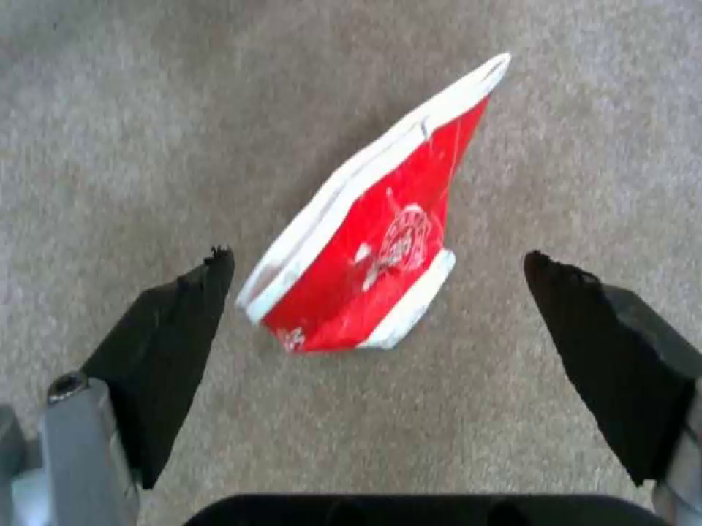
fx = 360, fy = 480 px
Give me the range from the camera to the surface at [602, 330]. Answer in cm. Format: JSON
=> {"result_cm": 9.0}
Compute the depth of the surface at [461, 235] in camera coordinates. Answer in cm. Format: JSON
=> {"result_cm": 25.6}
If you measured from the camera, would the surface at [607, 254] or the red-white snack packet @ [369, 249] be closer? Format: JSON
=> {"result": "red-white snack packet @ [369, 249]"}
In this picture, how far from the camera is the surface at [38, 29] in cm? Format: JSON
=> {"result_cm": 24.1}
